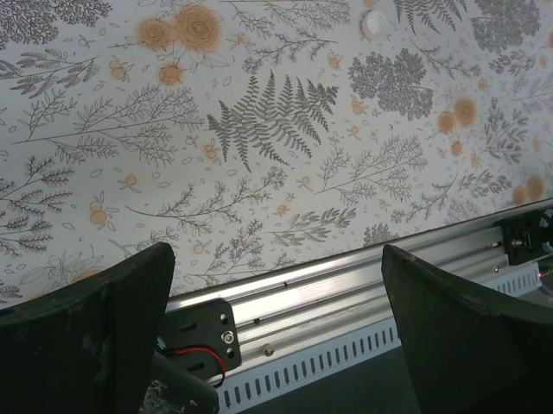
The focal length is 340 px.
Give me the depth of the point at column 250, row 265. 35.0 centimetres
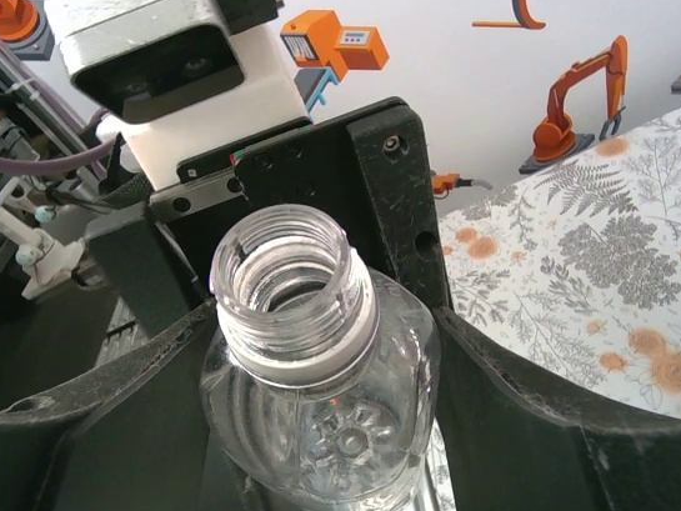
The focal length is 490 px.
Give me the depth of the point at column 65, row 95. 66.5 centimetres
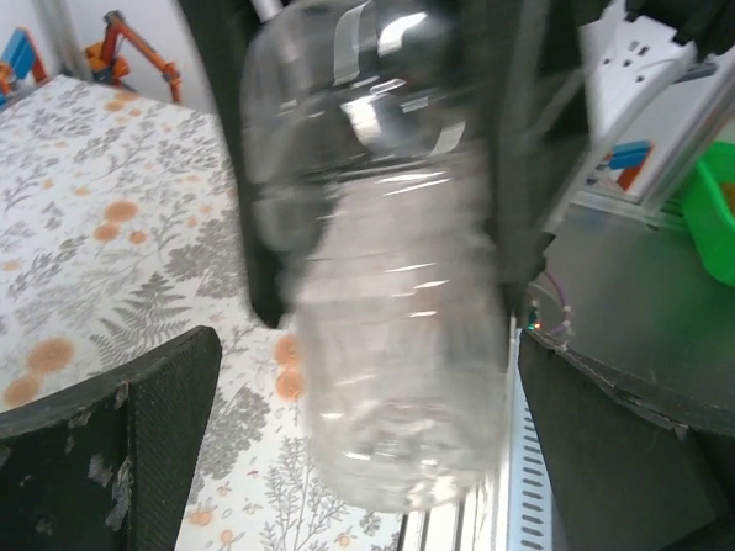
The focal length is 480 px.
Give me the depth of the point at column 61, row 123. 72.0 centimetres
